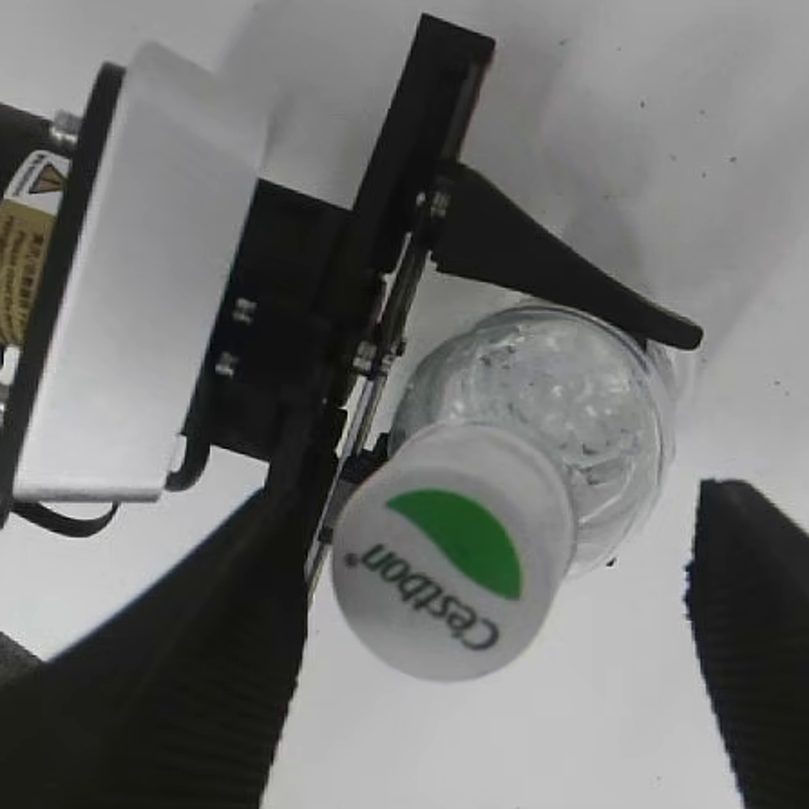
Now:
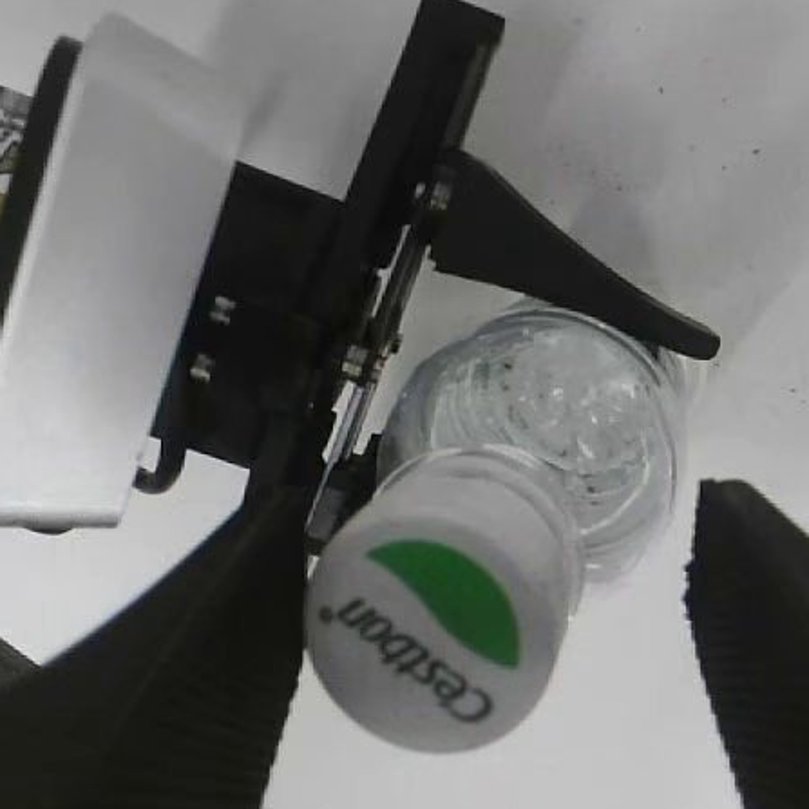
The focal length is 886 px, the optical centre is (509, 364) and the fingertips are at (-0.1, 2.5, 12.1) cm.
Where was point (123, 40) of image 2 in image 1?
[161, 64]
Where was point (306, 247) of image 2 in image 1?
[318, 253]
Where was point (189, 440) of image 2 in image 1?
[212, 437]
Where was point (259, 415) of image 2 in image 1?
[278, 408]
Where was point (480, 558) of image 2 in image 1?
[487, 504]
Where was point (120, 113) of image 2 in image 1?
[159, 131]
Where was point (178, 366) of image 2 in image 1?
[208, 361]
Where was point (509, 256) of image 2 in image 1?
[505, 256]
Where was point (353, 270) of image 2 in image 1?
[361, 274]
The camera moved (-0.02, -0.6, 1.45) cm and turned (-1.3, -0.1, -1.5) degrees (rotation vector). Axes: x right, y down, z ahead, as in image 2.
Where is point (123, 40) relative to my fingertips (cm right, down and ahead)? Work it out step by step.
In image 1: (161, 64)
Lens distortion: small
Without the rotation = (161, 64) rotated by (1.3, 0.1, 1.5) degrees = (168, 33)
Disparity in x = 168 - 123 = 45 px
Pixels from centre = 168 - 509 = -341 px
Depth = (focal length · move right - pixels from centre · move ahead) / disparity = (886 · (-0.02) - (-341) · 1.45) / 45 = (-17.72 - (-494.45)) / 45 = 476.73 / 45 = 10.6 cm
Right of the camera = (x - centre x) · depth / focal length = (123 - 509) · 10.6 / 886 = -4.6 cm
Down from the camera = (y - centre y) · depth / focal length = (40 - 364) · 10.6 / 886 = -3.9 cm
From the fingertips = (right, down, depth) - fingertips = (-4.6, -3.9, 10.6) - (-0.1, 2.5, 12.1) = (-4.5, -6.4, -1.5) cm
Between the fingers? no
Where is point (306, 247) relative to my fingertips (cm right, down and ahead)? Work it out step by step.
In image 1: (318, 253)
Lens distortion: small
Without the rotation = (318, 253) rotated by (1.3, 0.1, 1.5) degrees = (322, 228)
Disparity in y = 228 - 247 = -19 px
Pixels from centre = 228 - 364 = -136 px
Depth = (focal length · move down - pixels from centre · move ahead) / disparity = (886 · (-0.6) - (-136) · 1.45) / (-19) = (-531.6 - (-197.2)) / (-19) = -334.4 / (-19) = 17.6 cm
Right of the camera = (x - centre x) · depth / focal length = (306 - 509) · 17.6 / 886 = -4.0 cm
Down from the camera = (y - centre y) · depth / focal length = (247 - 364) · 17.6 / 886 = -2.3 cm
From the fingertips = (right, down, depth) - fingertips = (-4.0, -2.3, 17.6) - (-0.1, 2.5, 12.1) = (-3.9, -4.8, 5.5) cm
Between the fingers? no
